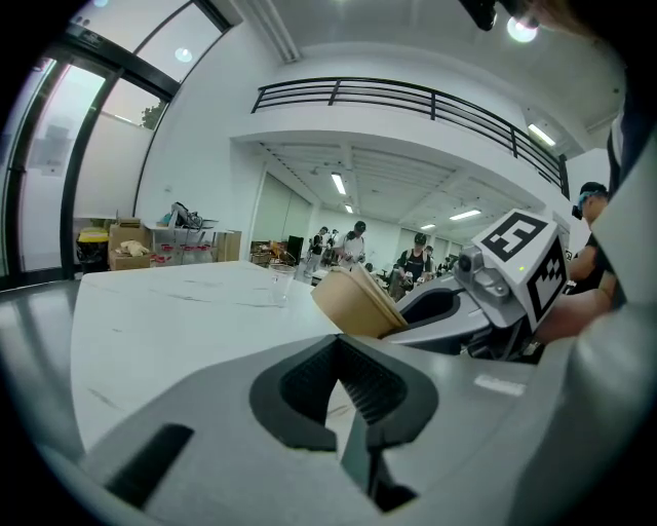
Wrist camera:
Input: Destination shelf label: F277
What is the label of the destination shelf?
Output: The destination shelf label is F277.
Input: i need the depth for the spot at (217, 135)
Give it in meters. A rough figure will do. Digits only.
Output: 1.8
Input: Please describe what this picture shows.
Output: The picture shows a fisheye view of a bright, white-walled room with a balcony, in which a gripper is in the foreground beside a white table, a second gripper device bearing black-and-white square markers holds tan cup-like or bowl-like items, and several people are in the background.
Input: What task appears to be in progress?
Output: Handling tan cup-like or bowl-like items with grippers.
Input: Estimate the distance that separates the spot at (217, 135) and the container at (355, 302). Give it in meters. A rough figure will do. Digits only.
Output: 3.4
